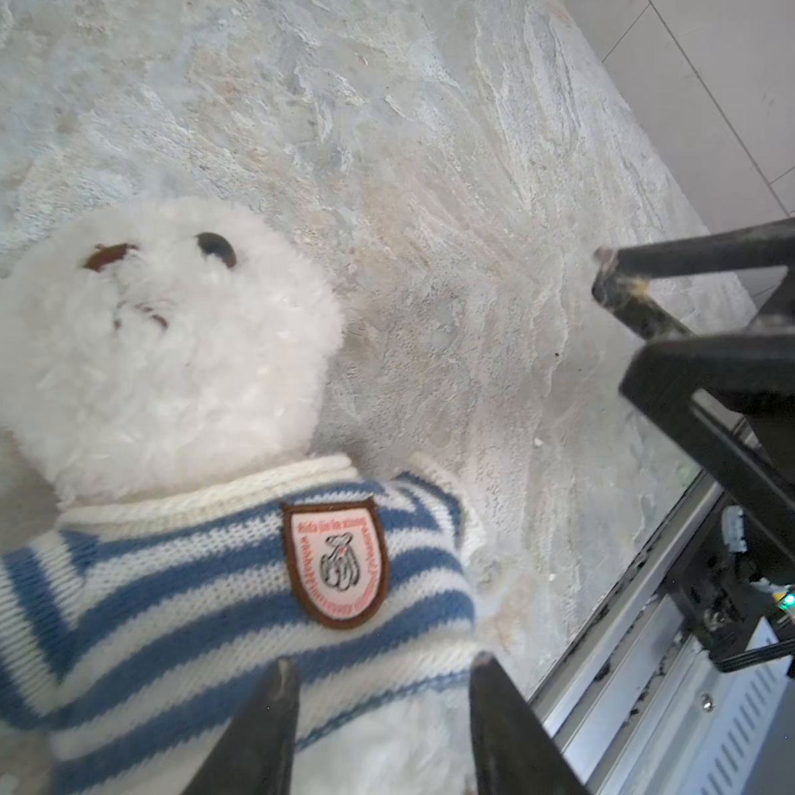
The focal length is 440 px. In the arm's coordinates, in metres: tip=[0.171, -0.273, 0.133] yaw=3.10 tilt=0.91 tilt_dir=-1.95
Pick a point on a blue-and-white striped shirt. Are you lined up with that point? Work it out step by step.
Blue-and-white striped shirt: at (196, 605)
Where the gripper would land if lowered vertically: (336, 667)
Offset right in the image ≈ -0.037 m
Offset up in the image ≈ 0.014 m
Image right, in the arm's axes = (cos(yaw), sin(yaw)) = (cos(3.10), sin(3.10)) = (-0.999, 0.042)
Image up, in the arm's axes = (-sin(yaw), cos(yaw)) = (-0.042, -0.999)
Move = offset right * image right + offset up * image up = -0.037 * (-0.999, 0.042) + 0.014 * (-0.042, -0.999) = (0.036, -0.016) m
New position = tip + move = (0.171, -0.273) + (0.036, -0.016) = (0.207, -0.289) m
Length of the move = sqrt(0.036^2 + (-0.016)^2) = 0.039 m
Lined up (within 0.02 m)? 0.039 >= 0.02, so no
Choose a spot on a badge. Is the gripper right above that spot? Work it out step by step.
Badge: at (335, 560)
Where the gripper would land if lowered vertically: (336, 667)
Offset right in the image ≈ 0.000 m
Offset up in the image ≈ 0.026 m
Image right, in the arm's axes = (cos(yaw), sin(yaw)) = (cos(3.10), sin(3.10)) = (-0.999, 0.042)
Image up, in the arm's axes = (-sin(yaw), cos(yaw)) = (-0.042, -0.999)
Move = offset right * image right + offset up * image up = 0.000 * (-0.999, 0.042) + 0.026 * (-0.042, -0.999) = (-0.001, -0.026) m
New position = tip + move = (0.171, -0.273) + (-0.001, -0.026) = (0.170, -0.299) m
Length of the move = sqrt((-0.001)^2 + (-0.026)^2) = 0.026 m
Lined up (within 0.02 m)? 0.026 >= 0.02, so no
